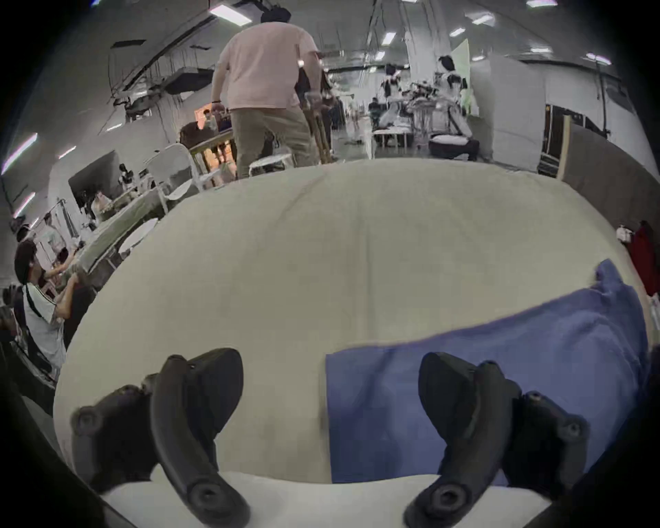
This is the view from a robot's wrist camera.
Input: pixel (225, 404) vs pixel (447, 238), which is further away
Output: Pixel (447, 238) is further.
Input: How far away does pixel (185, 354) sit from the point where this was shot? I need it in m.
Output: 0.178m or so.
Input: If you stretched a string from pixel (290, 392) straight to pixel (399, 265), how long would it be? I need it in m.
Output: About 0.188m apart.
Input: Need depth of pixel (290, 392) from the camera. I need it in m.
Output: I'd say 0.144m.
Input: which of pixel (218, 340) and pixel (425, 150) does the camera see from farther away
Output: Pixel (425, 150), I'd say.
Input: I need the actual distance from pixel (185, 354) to pixel (225, 404), not the on-screen one. I need it in m.
Output: 0.174m or so.
Input: Estimate how far from the lens pixel (399, 265) is. I need it in m.
Output: Roughly 0.236m.
Input: How far is pixel (218, 340) from pixel (425, 150)? I need it in m.
Output: Roughly 3.537m in a straight line.
